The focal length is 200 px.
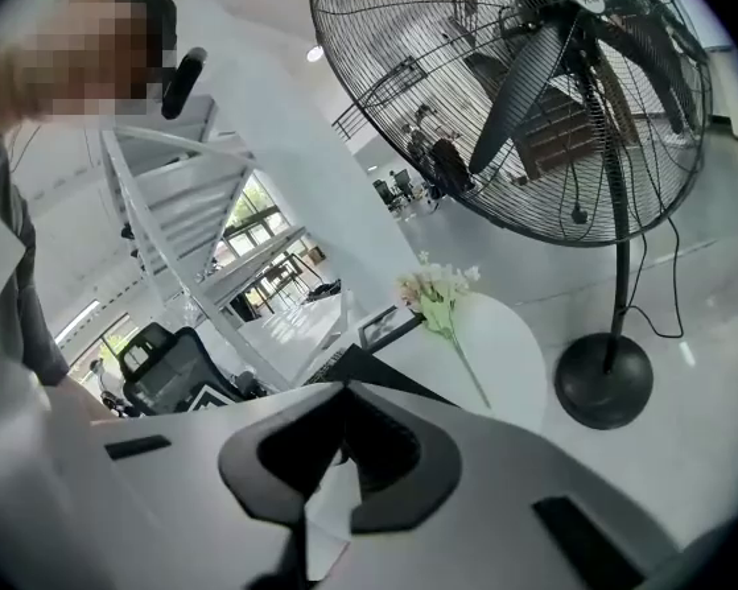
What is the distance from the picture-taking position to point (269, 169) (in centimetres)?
59.5

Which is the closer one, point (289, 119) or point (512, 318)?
point (512, 318)

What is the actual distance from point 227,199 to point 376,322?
1.138m

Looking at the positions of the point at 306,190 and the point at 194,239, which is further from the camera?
the point at 194,239

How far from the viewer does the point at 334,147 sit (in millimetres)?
588

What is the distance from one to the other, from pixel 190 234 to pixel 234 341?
97.3 centimetres

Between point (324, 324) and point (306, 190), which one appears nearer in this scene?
point (306, 190)

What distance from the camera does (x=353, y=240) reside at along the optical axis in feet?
2.246

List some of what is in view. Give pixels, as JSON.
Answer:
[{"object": "large floor fan", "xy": [524, 85]}]

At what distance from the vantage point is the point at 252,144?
1.795 feet

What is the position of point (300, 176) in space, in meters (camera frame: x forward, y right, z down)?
(0.588, -0.229, -0.404)

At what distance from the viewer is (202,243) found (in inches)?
46.44

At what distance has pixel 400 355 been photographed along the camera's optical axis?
0.376m

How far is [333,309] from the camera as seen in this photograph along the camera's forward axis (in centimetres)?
96.7

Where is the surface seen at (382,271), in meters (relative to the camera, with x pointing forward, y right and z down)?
(0.737, 0.050, -0.088)

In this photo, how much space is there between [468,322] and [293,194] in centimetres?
67.4

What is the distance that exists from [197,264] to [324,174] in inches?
64.47

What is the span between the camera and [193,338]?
0.799 metres
